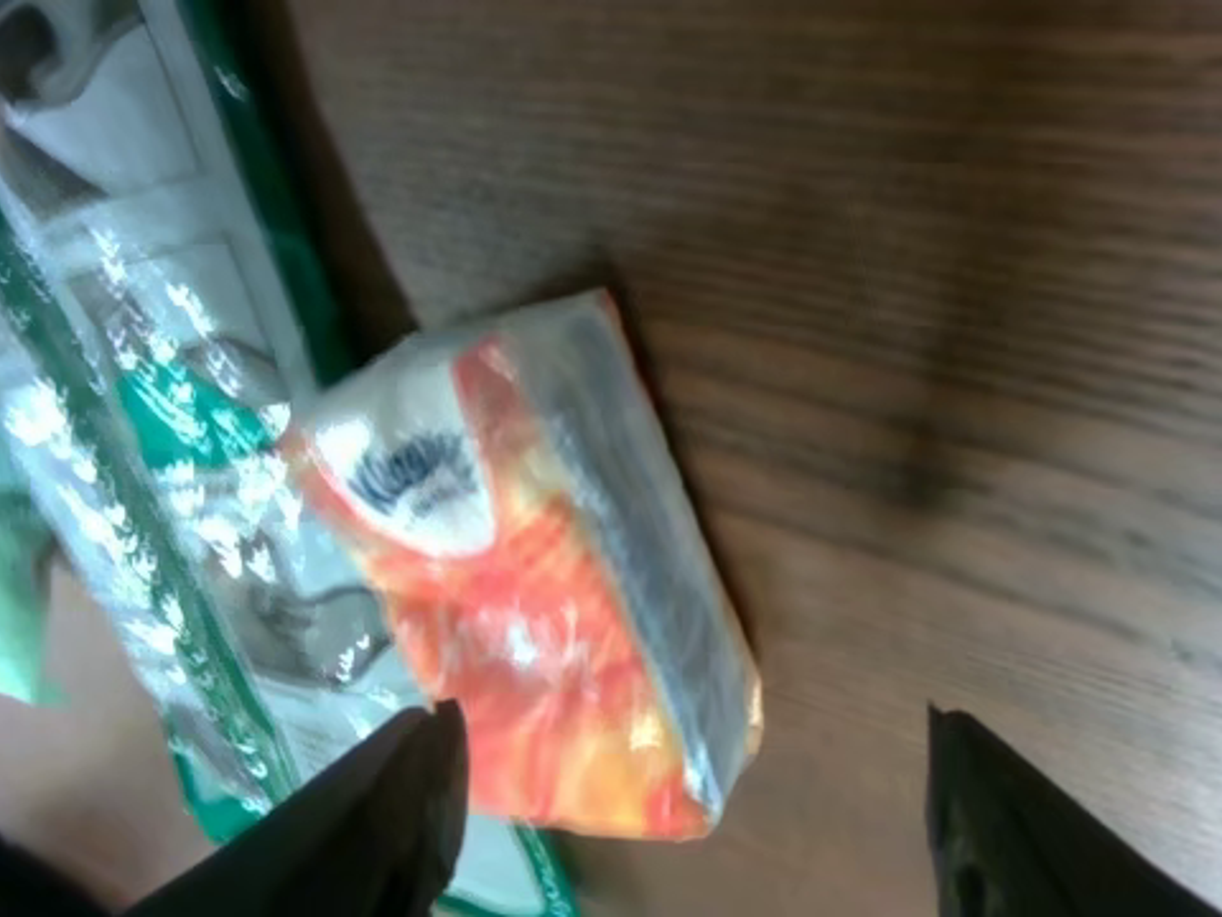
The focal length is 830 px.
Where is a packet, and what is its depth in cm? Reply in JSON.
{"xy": [482, 459], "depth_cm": 10.0}
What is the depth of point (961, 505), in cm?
10.7
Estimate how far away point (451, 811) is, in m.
0.099
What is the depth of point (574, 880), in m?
0.190
